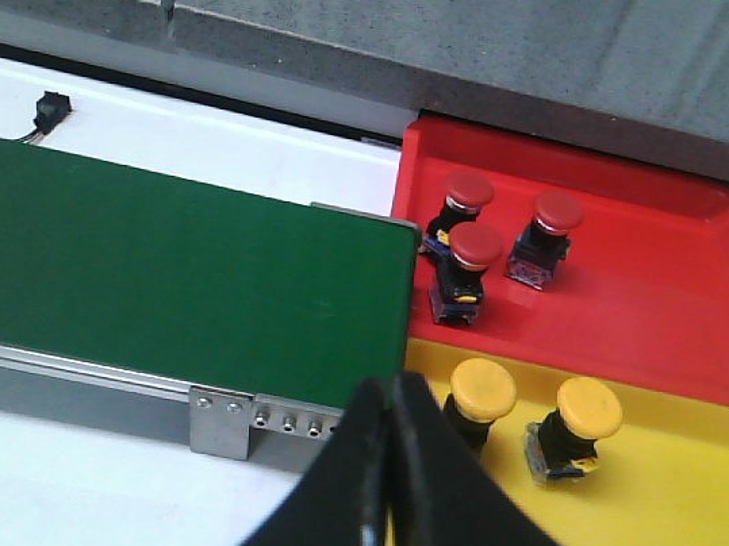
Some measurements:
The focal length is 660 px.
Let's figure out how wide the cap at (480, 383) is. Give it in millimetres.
36 millimetres
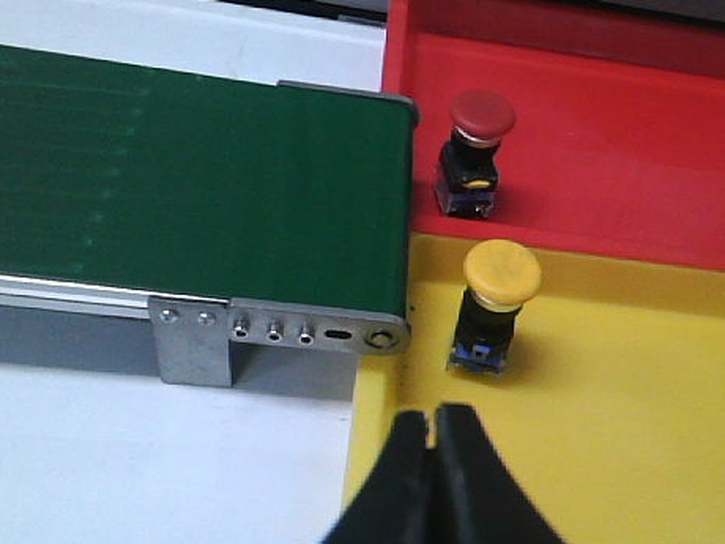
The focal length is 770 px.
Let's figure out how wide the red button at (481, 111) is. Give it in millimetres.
36 millimetres
